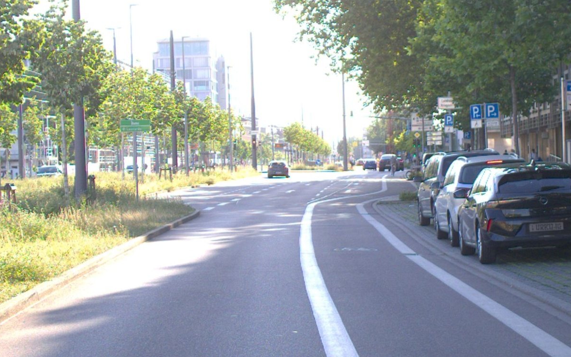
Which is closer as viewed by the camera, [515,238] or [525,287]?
[525,287]

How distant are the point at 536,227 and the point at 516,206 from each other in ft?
1.46

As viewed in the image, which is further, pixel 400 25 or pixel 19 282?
pixel 400 25

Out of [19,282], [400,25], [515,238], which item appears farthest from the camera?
[400,25]

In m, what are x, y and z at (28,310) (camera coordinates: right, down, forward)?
(-2.60, 1.32, 16.49)

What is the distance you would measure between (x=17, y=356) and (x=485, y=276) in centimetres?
1064

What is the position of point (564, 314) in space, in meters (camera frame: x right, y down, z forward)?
(2.83, 1.37, 16.63)

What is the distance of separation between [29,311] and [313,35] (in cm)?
6393

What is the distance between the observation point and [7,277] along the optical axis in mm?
19691

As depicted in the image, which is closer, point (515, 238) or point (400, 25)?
point (515, 238)

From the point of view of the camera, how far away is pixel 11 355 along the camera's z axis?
13.4m

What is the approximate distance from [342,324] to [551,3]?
16556 mm

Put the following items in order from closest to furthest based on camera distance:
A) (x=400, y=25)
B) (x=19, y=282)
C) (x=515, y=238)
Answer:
(x=19, y=282)
(x=515, y=238)
(x=400, y=25)

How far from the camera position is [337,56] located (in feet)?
262

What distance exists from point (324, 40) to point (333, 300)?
199 feet

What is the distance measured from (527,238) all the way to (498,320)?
734 centimetres

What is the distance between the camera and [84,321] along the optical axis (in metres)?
16.2

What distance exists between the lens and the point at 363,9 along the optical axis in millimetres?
74606

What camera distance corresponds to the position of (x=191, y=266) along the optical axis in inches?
991

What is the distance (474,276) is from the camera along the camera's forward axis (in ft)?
74.1

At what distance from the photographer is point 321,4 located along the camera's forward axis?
75944 millimetres

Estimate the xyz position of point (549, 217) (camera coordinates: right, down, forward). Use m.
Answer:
(3.76, 0.55, 23.30)

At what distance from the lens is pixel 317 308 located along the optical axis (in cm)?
1753
